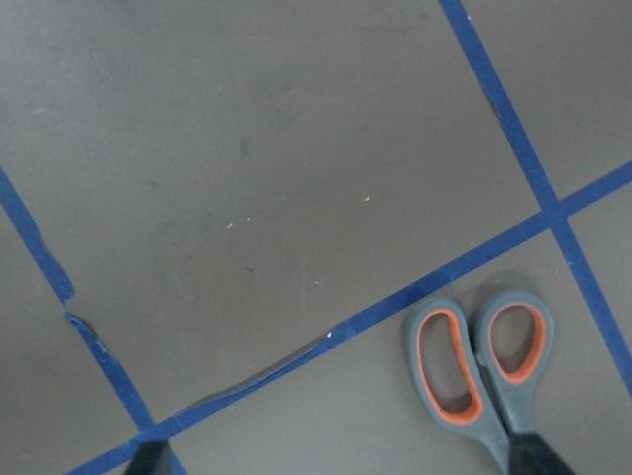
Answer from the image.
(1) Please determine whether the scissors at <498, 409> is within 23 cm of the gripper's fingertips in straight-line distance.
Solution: yes
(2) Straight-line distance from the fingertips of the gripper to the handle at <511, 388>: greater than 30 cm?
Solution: no
